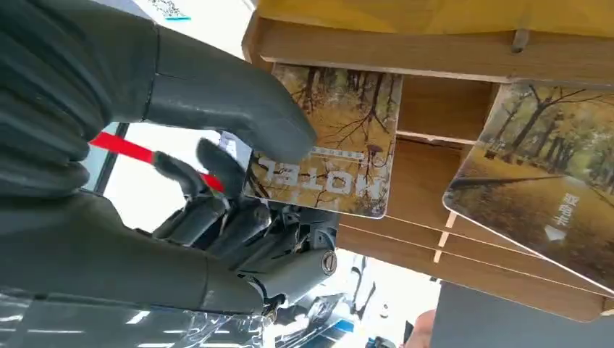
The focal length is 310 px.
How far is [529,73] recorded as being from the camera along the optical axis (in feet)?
0.323

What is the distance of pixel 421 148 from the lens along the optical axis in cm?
20.5

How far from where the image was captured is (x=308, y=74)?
0.136m

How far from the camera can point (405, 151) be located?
0.207 m

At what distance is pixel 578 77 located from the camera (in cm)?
9.3

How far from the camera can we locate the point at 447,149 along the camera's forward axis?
7.89 inches

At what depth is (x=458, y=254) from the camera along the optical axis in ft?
0.644

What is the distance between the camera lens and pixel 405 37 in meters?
0.117
